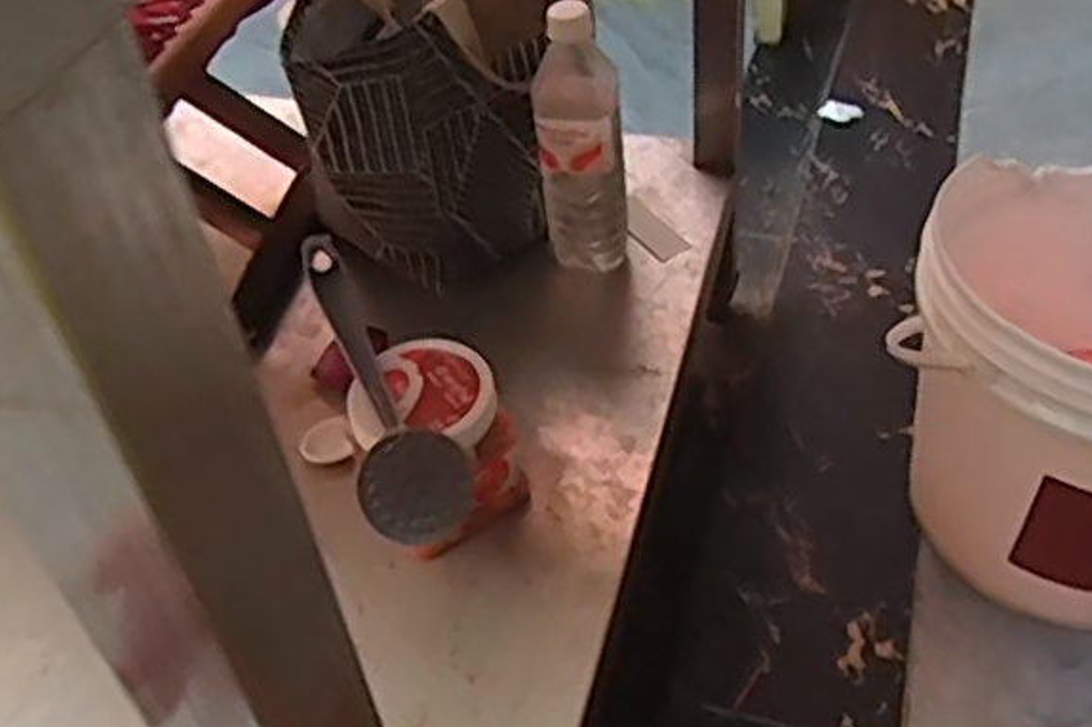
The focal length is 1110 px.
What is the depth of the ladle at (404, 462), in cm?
70.2
